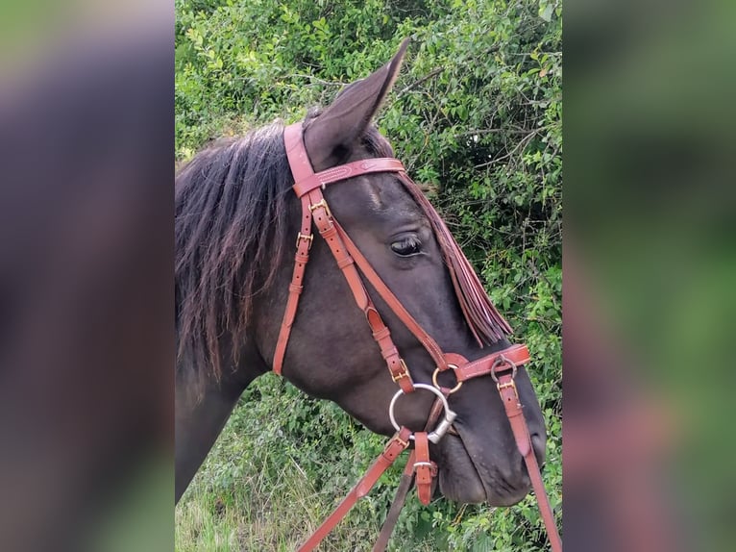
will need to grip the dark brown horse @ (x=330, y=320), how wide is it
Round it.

63 centimeters

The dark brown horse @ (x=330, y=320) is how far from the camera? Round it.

113 centimeters

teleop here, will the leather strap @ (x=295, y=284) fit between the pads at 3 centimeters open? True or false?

True

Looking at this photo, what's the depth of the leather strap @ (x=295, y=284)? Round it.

112 centimeters

